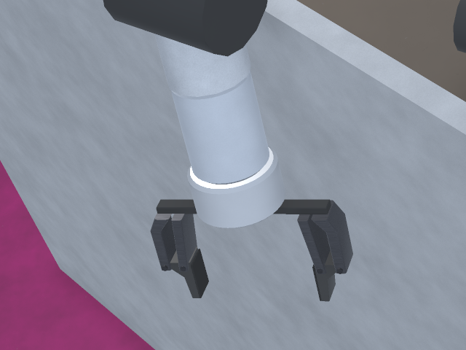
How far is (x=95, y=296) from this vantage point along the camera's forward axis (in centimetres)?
223.7

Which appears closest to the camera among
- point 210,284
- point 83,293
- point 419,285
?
point 419,285

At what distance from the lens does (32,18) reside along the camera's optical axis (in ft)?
5.046

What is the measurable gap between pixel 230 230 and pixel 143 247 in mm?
327

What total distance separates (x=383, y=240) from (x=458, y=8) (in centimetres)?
28.9

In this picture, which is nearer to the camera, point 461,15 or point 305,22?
point 305,22

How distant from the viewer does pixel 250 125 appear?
1083 millimetres

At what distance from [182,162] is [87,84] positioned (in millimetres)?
138

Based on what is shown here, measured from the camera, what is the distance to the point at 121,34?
1.365m

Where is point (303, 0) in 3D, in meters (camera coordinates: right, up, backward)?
(0.073, 0.181, -1.637)

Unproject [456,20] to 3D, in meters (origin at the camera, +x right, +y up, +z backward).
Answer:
(0.200, 0.139, -1.416)

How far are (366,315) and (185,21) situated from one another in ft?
1.493

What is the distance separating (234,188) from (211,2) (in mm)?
154

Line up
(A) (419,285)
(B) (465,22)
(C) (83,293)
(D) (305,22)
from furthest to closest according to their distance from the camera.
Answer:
(C) (83,293) → (B) (465,22) → (A) (419,285) → (D) (305,22)

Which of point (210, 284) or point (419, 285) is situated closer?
point (419, 285)

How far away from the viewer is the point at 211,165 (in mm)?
1091

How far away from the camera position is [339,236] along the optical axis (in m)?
1.120

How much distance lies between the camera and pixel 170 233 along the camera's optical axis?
1179 mm

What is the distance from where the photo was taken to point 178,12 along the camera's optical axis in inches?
39.55

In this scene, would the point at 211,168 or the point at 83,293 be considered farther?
the point at 83,293

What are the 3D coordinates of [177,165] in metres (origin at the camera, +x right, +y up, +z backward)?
(-0.053, 0.009, -1.504)

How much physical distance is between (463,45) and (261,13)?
421 mm

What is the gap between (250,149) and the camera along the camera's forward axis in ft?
3.573
